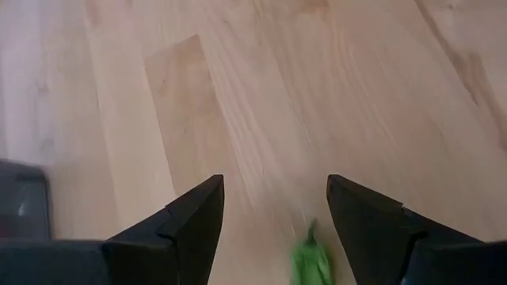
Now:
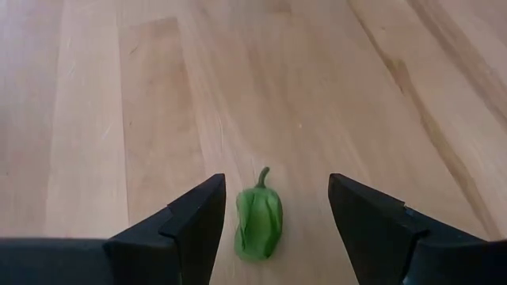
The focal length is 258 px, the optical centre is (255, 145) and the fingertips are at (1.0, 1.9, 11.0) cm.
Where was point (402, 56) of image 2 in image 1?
[477, 48]
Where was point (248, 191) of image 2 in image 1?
[300, 255]
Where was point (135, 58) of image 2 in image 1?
[166, 92]
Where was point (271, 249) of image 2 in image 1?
out of view
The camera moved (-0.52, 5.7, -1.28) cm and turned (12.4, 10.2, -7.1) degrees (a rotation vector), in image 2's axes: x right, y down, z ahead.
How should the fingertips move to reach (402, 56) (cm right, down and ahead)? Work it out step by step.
Same point in image 1: (477, 48)
Lens distortion: small
Without the rotation = (477, 48) rotated by (-12.4, -10.2, 7.1) degrees = (405, 136)
Disparity in y = 136 − 56 = 80 px
Pixels from centre = 136 − 145 = -9 px
Depth = (focal length × move down − pixels from centre × move ahead) / disparity = (258 × 5.7 − (-9) × (-1.28)) / 80 = (1470.6 − 11.52) / 80 = 1459.08 / 80 = 18.2 cm
Right of the camera = (x − centre x) × depth / focal length = (402 − 255) × 18.2 / 258 = 10.4 cm
Down from the camera = (y − centre y) × depth / focal length = (56 − 145) × 18.2 / 258 = -6.3 cm
From the fingertips = (right, down, depth) − fingertips = (10.4, -6.3, 18.2) − (1.0, 1.9, 11.0) = (9.4, -8.2, 7.2) cm
If I closed now, would that point be between the fingertips? no
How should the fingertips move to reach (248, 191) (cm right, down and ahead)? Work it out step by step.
Same point in image 1: (300, 255)
Lens distortion: small
Without the rotation = (300, 255) rotated by (-12.4, -10.2, 7.1) degrees = (237, 330)
Disparity in y = 330 − 191 = 139 px
Pixels from centre = 330 − 145 = 185 px
Depth = (focal length × move down − pixels from centre × move ahead) / disparity = (258 × 5.7 − 185 × (-1.28)) / 139 = (1470.6 − (-236.8)) / 139 = 1707.4 / 139 = 12.3 cm
Right of the camera = (x − centre x) × depth / focal length = (248 − 255) × 12.3 / 258 = -0.3 cm
Down from the camera = (y − centre y) × depth / focal length = (191 − 145) × 12.3 / 258 = 2.2 cm
From the fingertips = (right, down, depth) − fingertips = (-0.3, 2.2, 12.3) − (1.0, 1.9, 11.0) = (-1.3, 0.3, 1.3) cm
If I closed now, would that point be between the fingertips? maybe
